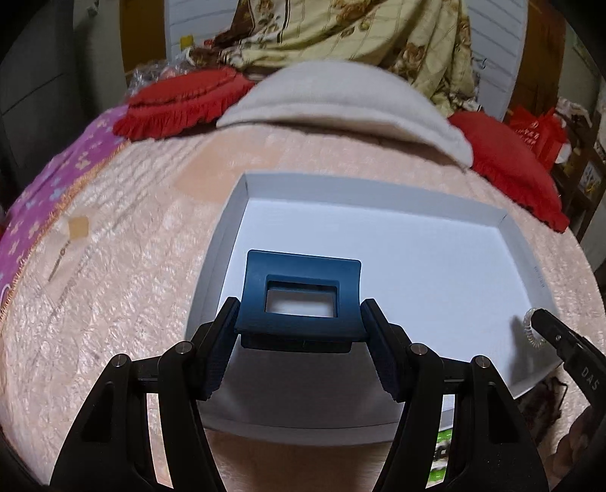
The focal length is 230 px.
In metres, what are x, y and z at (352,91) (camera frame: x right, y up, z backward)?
(0.074, 0.219, -0.265)

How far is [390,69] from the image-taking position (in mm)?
551

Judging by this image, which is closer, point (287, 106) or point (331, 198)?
point (331, 198)

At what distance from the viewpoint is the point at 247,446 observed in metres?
0.089

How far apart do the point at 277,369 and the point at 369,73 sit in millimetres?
406

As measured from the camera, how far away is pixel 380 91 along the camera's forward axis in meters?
0.261

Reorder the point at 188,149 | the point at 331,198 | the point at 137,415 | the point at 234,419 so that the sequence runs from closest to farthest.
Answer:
1. the point at 137,415
2. the point at 234,419
3. the point at 331,198
4. the point at 188,149

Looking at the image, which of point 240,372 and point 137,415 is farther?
point 240,372

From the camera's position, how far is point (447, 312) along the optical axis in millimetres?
144

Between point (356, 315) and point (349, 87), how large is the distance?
31.2 cm

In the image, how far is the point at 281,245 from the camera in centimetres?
17.5

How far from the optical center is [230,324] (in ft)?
0.293

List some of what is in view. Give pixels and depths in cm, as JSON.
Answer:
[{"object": "shallow white box", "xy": [379, 189], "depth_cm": 19.4}, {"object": "grey folded blanket", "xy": [341, 98], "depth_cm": 26.8}]

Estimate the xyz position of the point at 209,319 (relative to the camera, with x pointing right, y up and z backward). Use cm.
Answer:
(-5.3, -4.1, -12.6)

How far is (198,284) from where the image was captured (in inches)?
4.64

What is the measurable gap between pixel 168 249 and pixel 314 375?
0.143m

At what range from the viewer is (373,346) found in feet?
0.275

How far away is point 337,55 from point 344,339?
2.456 ft
